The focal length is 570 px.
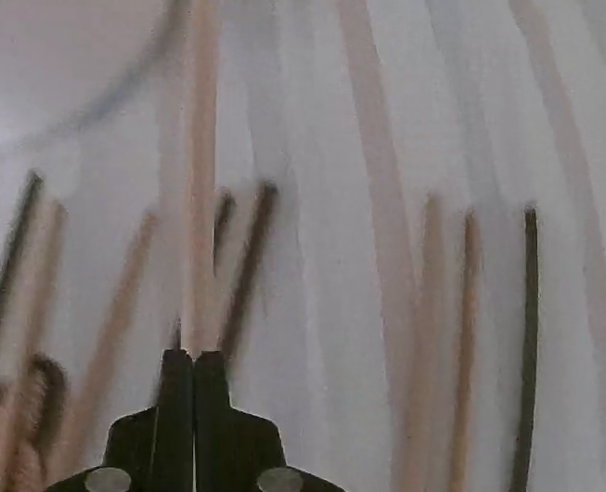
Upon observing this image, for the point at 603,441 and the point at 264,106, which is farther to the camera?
the point at 264,106

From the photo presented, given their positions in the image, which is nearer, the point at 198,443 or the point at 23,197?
the point at 198,443

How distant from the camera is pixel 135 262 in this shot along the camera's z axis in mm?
224

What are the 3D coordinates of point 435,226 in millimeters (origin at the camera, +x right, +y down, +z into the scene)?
(52, -7, 219)

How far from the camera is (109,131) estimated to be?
0.239 meters

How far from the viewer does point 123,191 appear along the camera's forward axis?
23.2 cm

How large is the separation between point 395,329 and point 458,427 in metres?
0.044

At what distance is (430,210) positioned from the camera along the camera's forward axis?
0.221 m

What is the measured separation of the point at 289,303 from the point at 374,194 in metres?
0.054

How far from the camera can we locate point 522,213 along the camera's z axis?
0.218 metres

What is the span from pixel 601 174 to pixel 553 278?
5.1cm

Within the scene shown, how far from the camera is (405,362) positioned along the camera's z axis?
208 millimetres

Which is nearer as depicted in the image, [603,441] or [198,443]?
[198,443]

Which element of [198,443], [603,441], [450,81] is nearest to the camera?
[198,443]

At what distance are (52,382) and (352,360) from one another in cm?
12.0

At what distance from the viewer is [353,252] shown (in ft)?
0.718

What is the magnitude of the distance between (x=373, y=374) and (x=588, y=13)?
19.6 cm

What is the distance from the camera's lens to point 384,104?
0.233 m

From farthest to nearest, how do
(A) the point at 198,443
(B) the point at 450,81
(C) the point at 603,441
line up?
1. (B) the point at 450,81
2. (C) the point at 603,441
3. (A) the point at 198,443

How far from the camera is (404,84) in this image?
0.234 meters

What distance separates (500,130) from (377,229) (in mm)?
68

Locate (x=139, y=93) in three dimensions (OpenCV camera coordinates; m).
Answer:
(-0.071, -0.068, 0.241)

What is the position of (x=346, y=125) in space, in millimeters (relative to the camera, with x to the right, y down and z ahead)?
(19, -49, 231)
